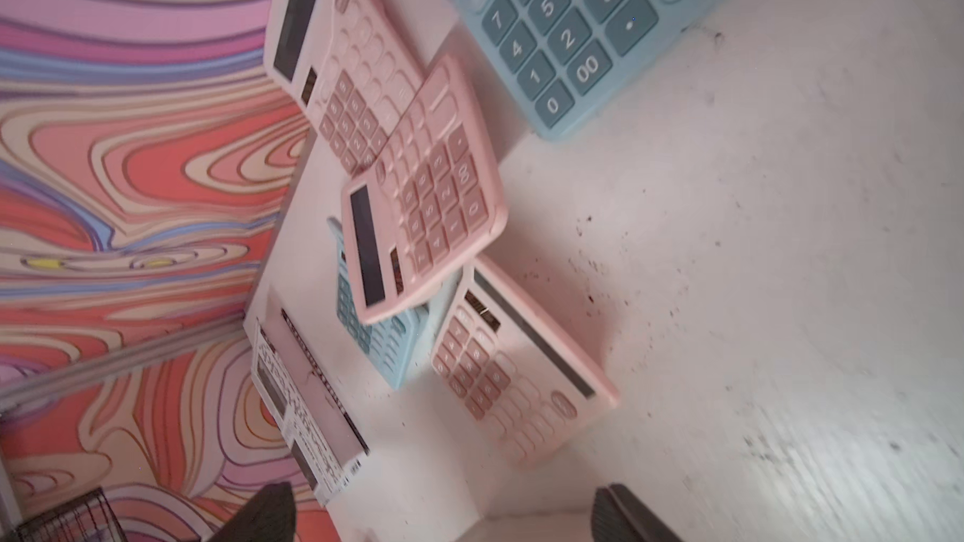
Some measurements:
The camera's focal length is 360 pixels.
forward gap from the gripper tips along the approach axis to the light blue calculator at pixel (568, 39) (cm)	14.7
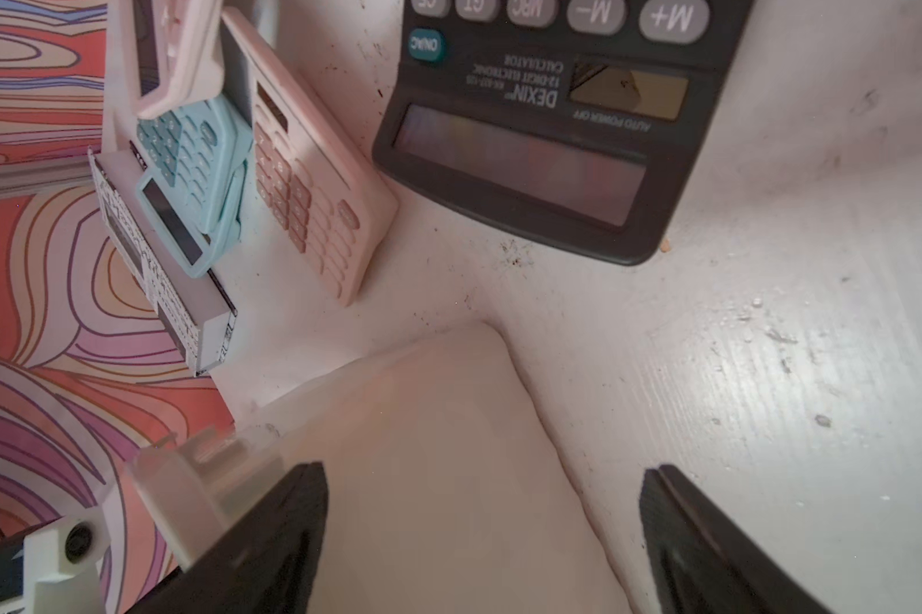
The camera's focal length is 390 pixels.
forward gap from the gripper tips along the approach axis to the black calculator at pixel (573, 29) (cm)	7.3
